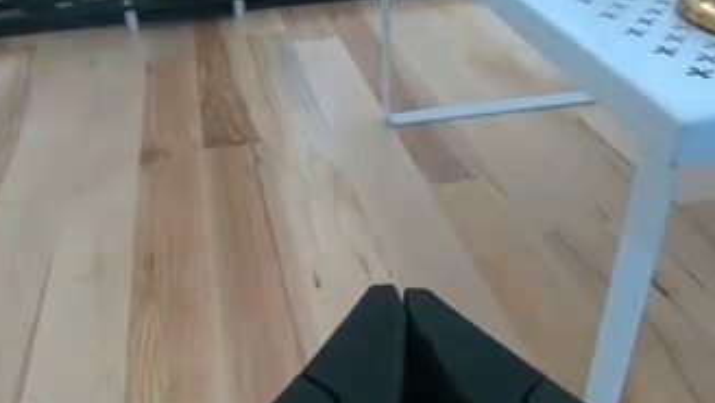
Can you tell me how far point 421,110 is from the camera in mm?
520

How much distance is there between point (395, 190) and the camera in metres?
0.43

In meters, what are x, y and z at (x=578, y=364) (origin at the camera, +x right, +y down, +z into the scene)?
(0.096, 0.071, 0.312)

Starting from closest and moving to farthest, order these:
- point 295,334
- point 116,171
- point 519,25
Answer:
point 519,25 < point 295,334 < point 116,171

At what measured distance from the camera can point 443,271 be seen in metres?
0.37

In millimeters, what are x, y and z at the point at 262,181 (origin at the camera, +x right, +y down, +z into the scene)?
(-60, -12, 444)

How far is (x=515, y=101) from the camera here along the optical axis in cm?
52.4

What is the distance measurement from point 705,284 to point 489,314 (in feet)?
0.36

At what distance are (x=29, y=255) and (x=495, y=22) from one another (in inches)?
18.21

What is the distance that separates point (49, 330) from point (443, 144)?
267 mm

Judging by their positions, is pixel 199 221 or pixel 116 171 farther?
pixel 116 171

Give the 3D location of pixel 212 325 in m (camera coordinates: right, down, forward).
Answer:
(-0.069, 0.059, 0.337)

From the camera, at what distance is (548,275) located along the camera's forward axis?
36.2 centimetres

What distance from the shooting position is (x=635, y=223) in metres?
0.18

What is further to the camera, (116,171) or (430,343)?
(116,171)

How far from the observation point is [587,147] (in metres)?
0.47

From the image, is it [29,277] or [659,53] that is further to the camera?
[29,277]

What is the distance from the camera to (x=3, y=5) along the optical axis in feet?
2.31

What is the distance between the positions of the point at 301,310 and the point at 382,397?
27.9 cm

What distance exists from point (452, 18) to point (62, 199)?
40.8cm

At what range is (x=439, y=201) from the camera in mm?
420

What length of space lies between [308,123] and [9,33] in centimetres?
37.0

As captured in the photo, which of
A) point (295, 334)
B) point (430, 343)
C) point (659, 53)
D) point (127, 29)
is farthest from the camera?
point (127, 29)
